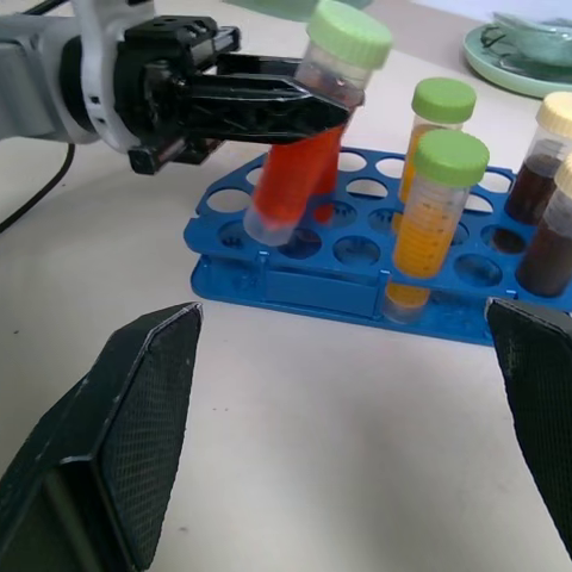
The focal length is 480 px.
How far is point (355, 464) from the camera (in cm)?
22.5
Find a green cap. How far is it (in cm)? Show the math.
Pixel: (451, 157)
Edges: (417, 146), (484, 169)
Apparent size = sqrt((484 - 417)^2 + (169 - 146)^2) = 71 px
Real size: about 3.1 cm
Depth = focal length * real size / apparent size = 480 * 3.1 / 71 = 21.0 cm
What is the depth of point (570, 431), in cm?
7.1
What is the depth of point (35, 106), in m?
0.235
